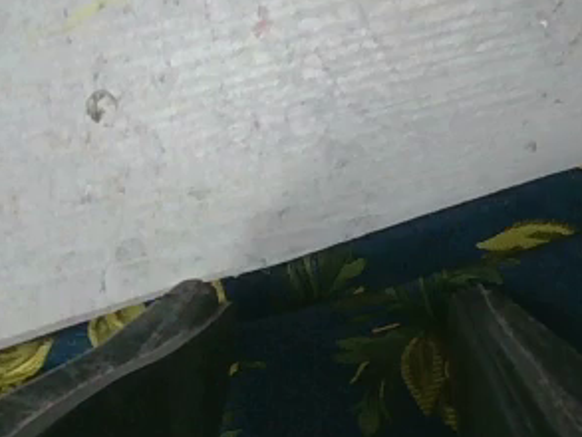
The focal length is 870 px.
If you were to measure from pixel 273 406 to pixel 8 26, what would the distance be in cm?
9.0

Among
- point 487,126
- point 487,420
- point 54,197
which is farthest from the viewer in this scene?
point 54,197

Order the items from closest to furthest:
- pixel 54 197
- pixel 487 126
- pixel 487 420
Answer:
pixel 487 420
pixel 487 126
pixel 54 197

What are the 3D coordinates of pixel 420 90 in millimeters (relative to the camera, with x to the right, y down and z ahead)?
(23, -23, 151)

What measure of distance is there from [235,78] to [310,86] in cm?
1.5

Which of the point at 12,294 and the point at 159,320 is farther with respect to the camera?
the point at 12,294

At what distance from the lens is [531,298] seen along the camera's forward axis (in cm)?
14.5

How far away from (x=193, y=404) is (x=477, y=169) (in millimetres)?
64

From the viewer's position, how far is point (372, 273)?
0.156 m

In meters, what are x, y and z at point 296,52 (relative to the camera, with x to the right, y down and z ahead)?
(0.001, -0.030, 0.157)

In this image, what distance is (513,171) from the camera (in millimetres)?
148

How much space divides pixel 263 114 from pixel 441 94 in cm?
3.3

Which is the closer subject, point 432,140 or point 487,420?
point 487,420

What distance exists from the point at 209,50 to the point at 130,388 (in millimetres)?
82

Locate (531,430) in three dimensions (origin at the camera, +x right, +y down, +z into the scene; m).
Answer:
(0.026, 0.022, 0.091)

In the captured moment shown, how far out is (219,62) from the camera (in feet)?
0.529

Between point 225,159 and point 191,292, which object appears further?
point 225,159

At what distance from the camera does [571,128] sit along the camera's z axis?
14.4 cm

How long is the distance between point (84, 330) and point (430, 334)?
70 mm

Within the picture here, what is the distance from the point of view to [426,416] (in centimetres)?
15.5

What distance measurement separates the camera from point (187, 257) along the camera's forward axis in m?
0.168

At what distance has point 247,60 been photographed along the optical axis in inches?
6.28

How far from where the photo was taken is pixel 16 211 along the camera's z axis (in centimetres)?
17.7
